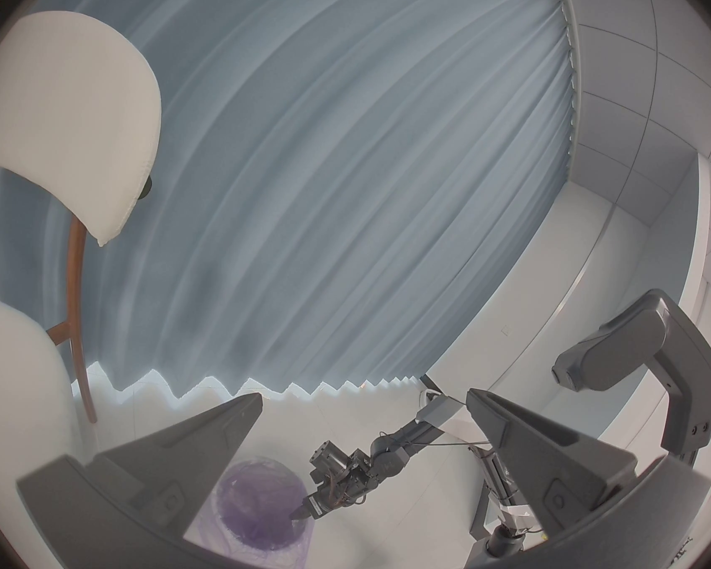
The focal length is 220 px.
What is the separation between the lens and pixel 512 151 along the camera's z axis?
0.793m

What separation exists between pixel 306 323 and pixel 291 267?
0.250 m

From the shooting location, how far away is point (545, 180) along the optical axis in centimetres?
119.8

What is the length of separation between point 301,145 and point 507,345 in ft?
7.122

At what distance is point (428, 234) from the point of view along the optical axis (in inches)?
31.96

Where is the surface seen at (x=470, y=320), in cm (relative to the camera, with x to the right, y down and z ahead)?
(107.4, 34.0, 186.9)

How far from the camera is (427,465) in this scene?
100.5 cm

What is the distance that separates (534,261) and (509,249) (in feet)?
1.886

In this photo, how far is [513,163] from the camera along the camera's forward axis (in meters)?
0.845

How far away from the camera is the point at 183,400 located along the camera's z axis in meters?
0.571

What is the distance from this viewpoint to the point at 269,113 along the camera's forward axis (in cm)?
35.5

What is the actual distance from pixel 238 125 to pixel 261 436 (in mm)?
960

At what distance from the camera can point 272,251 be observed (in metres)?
0.541

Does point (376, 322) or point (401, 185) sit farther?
point (376, 322)

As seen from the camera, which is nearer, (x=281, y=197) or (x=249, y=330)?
(x=281, y=197)

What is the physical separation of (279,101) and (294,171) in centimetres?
15.4

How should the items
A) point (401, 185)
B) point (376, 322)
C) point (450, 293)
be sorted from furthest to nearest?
1. point (450, 293)
2. point (376, 322)
3. point (401, 185)

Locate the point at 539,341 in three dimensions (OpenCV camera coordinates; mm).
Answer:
(1649, 503, 1536)

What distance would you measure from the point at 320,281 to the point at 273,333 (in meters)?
0.229

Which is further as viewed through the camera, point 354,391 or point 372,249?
point 354,391

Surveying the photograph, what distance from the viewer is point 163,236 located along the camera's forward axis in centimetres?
36.7

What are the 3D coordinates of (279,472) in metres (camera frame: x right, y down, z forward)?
(-0.188, 0.455, 0.406)

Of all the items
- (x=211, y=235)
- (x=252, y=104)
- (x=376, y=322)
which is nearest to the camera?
(x=252, y=104)
